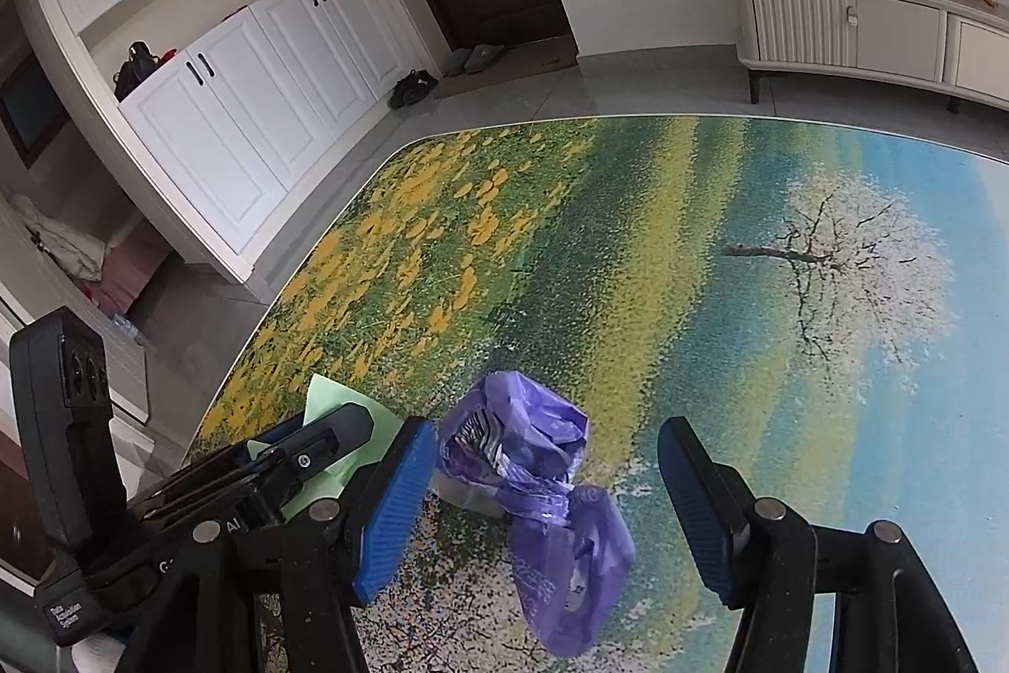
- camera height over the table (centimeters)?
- 15.2 cm
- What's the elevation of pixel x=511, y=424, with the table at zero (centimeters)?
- 4.7 cm
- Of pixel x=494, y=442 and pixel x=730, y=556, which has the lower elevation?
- pixel x=494, y=442
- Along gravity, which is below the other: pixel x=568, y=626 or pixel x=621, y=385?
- pixel x=621, y=385
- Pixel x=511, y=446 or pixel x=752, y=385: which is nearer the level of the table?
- pixel x=752, y=385
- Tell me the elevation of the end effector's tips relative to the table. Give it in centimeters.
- 3.4 cm
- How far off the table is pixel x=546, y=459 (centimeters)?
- 3.9 cm
